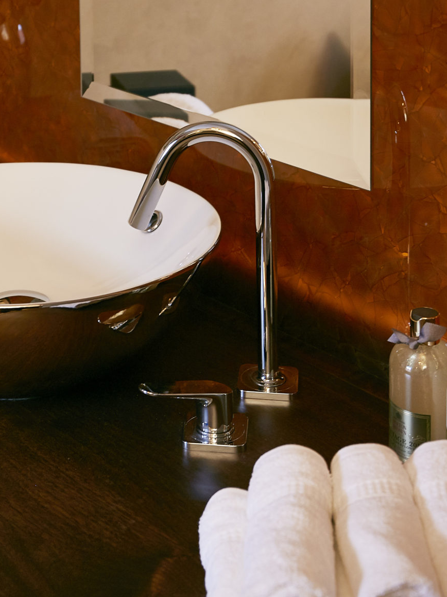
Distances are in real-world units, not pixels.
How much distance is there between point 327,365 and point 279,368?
0.07 metres

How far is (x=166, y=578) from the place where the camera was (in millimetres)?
674

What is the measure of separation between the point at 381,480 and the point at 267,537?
0.10 meters

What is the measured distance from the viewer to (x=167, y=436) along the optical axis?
877 millimetres

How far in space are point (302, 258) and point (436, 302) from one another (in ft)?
0.70

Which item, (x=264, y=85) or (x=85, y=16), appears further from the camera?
(x=85, y=16)

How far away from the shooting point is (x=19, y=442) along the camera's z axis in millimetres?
876

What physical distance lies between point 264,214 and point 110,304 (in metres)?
0.19

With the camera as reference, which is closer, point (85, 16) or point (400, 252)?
point (400, 252)

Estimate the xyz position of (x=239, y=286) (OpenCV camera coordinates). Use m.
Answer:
(0.02, -0.02, 1.17)

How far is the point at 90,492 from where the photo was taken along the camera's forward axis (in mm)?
792

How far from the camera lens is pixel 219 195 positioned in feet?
3.82

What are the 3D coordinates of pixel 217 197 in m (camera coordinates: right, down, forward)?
(-0.01, -0.14, 1.17)

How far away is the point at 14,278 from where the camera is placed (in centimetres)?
114

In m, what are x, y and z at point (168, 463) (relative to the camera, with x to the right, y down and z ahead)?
(-0.06, 0.17, 0.83)

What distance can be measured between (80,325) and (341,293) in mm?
344

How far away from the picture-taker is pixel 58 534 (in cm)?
73

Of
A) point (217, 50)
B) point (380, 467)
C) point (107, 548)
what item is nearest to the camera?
point (380, 467)

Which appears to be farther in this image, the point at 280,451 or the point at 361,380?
the point at 361,380

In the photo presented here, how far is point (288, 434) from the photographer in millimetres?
879

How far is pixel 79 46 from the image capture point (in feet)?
4.40

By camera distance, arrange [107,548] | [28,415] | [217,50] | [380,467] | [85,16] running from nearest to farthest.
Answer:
[380,467]
[107,548]
[28,415]
[217,50]
[85,16]

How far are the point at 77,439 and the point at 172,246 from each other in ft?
0.97
